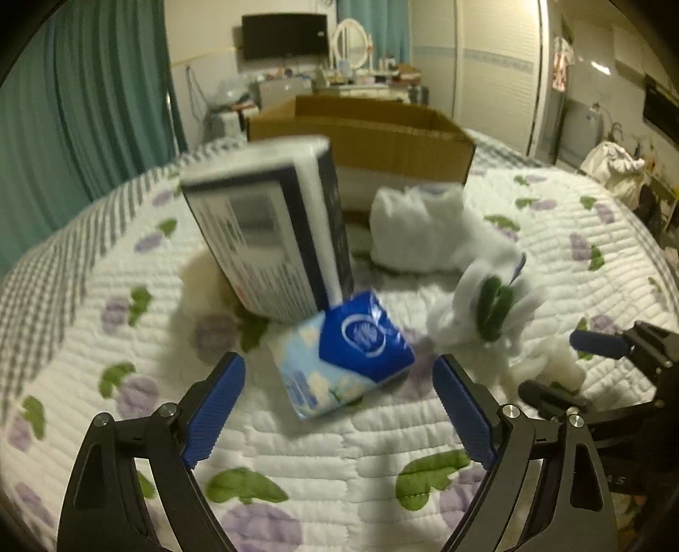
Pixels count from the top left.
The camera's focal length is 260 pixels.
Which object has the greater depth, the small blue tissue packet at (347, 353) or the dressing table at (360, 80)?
the dressing table
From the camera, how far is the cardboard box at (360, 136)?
approximately 19.4 cm
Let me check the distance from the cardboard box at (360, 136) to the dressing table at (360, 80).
approximately 212.3 cm
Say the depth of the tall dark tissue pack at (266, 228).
approximately 12.1 cm
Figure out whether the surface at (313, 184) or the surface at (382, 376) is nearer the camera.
the surface at (313, 184)
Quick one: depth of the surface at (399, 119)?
approximately 32.2 cm
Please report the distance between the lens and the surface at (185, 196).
approximately 12.4 cm
